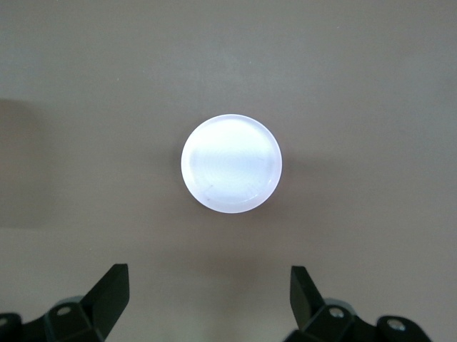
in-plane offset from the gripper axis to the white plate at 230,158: 1.5 centimeters right and 4.4 centimeters up.
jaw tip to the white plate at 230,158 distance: 35.9 centimeters.
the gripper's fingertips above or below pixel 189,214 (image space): Below.
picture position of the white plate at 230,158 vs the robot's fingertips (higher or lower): Higher.
